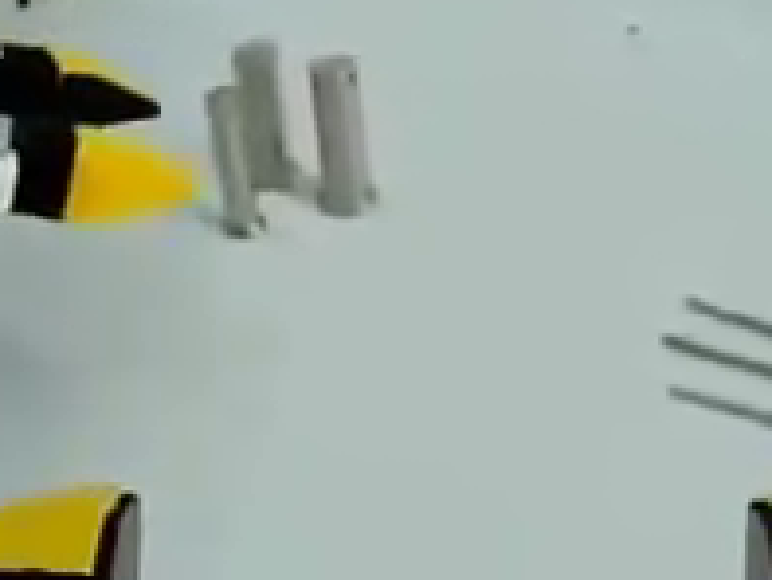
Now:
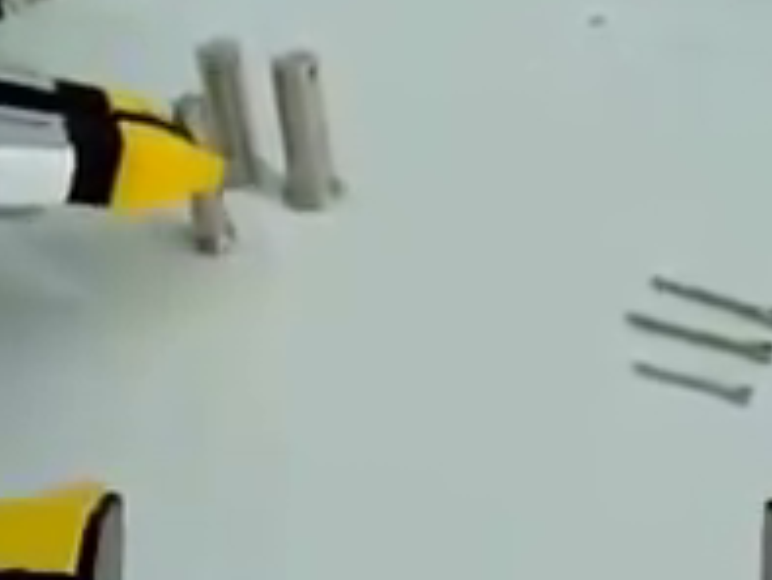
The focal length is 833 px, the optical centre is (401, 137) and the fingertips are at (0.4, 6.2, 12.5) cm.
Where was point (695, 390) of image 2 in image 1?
[729, 414]
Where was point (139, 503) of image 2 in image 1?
[154, 502]
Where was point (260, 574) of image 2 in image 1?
[283, 579]
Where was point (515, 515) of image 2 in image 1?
[544, 534]
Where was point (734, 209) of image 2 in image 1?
[767, 229]
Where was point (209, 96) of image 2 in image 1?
[244, 96]
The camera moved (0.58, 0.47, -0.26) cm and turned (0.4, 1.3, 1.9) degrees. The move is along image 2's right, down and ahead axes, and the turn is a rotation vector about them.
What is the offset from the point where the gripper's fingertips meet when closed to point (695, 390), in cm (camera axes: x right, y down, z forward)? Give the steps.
In image 1: (729, 414)
Lens distortion: too large to triangulate
Depth by eye ≈ 23.6 cm
Right of the camera ≈ 9.0 cm
Down from the camera ≈ 7.8 cm
Offset = (right, down, depth) - fingertips = (9.0, 7.8, 23.6) - (0.4, 6.2, 12.5) = (8.6, 1.6, 11.1) cm
Would the fingertips close on that exact spot? no
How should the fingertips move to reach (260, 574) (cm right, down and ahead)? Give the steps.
In image 1: (283, 579)
Lens distortion: too large to triangulate
Depth by eye ≈ 19.2 cm
Right of the camera ≈ -3.7 cm
Down from the camera ≈ 11.3 cm
Offset = (right, down, depth) - fingertips = (-3.7, 11.3, 19.2) - (0.4, 6.2, 12.5) = (-4.1, 5.1, 6.7) cm
Would the fingertips close on that exact spot? no
